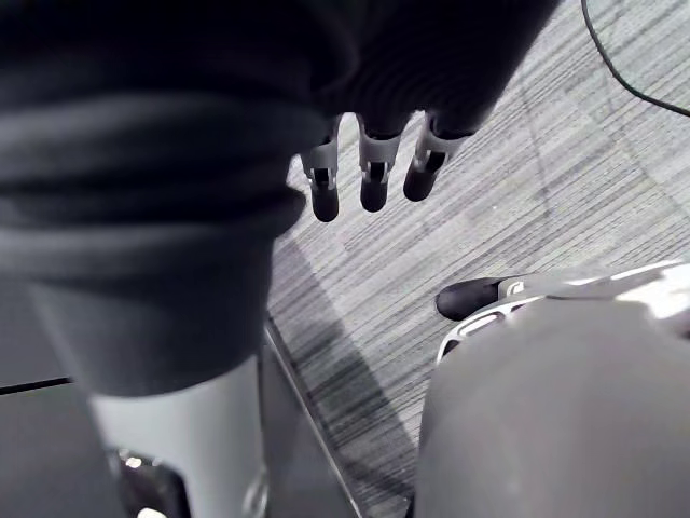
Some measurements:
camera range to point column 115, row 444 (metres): 0.07
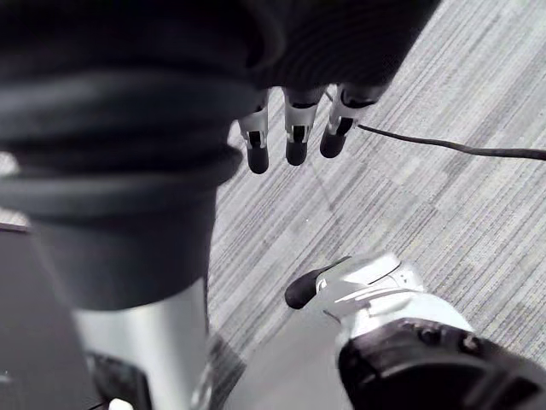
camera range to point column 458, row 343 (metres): 0.16
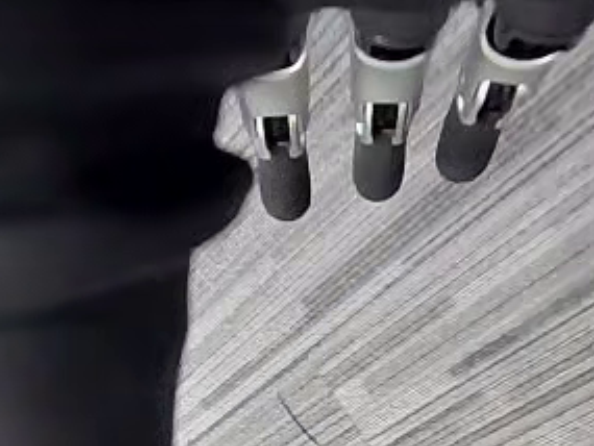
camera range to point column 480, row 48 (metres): 0.14
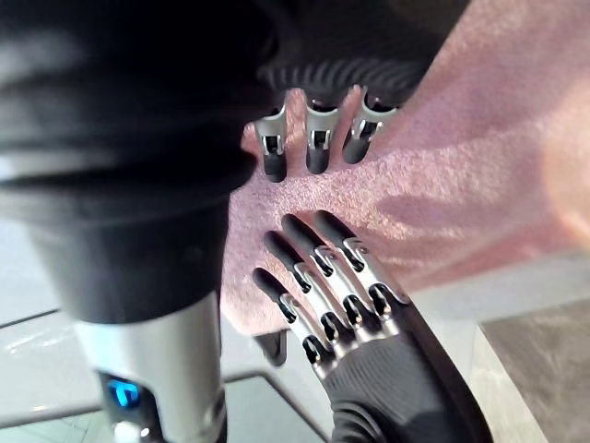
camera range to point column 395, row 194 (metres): 0.24
